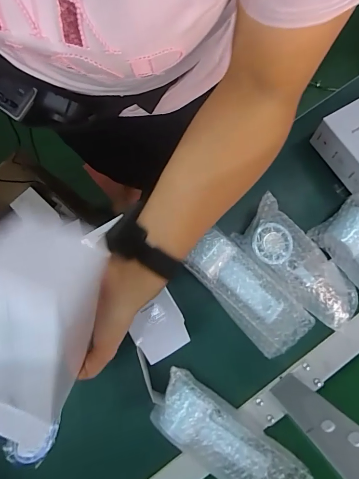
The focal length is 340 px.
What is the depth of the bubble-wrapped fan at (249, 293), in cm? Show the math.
Edge pixels: (197, 244), (296, 343)
Actual size ≈ 20.3 cm
Size in the image = √((296 − 197)² + (343 − 244)²) = 140 px
Depth = focal length × actual size / size in the image = 340 × 20.3 / 140 = 49.3 cm
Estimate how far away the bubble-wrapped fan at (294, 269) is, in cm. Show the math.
Edge pixels: (253, 216), (353, 316)
Actual size ≈ 20.1 cm
Size in the image = √((353 − 253)² + (316 − 216)²) = 141 px
Depth = focal length × actual size / size in the image = 340 × 20.1 / 141 = 48.5 cm
